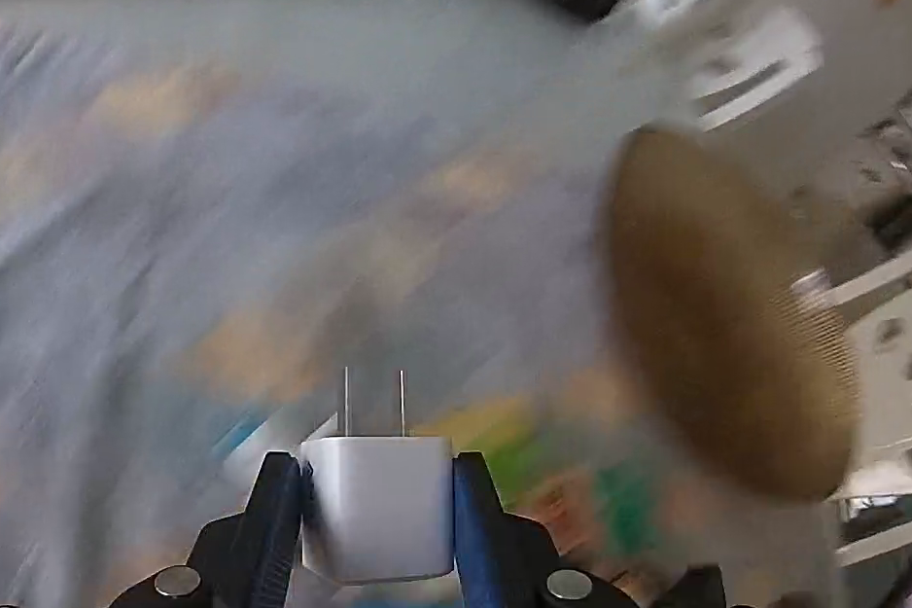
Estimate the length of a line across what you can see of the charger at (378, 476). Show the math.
Real span ≈ 2.7 cm
Edges: (311, 478), (452, 475)
Span in the image = √((452 − 311)² + (478 − 475)²) = 141 px
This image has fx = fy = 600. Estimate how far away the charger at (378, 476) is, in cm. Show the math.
Depth = focal length × real span ÷ span in the image = 600 × 2.7 ÷ 141 = 11.5 cm
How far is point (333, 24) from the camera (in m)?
0.38
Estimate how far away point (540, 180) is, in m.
0.39
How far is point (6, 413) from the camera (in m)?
0.19
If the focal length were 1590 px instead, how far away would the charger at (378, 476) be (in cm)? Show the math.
Depth = focal length × real span ÷ span in the image = 1590 × 2.7 ÷ 141 = 30.4 cm
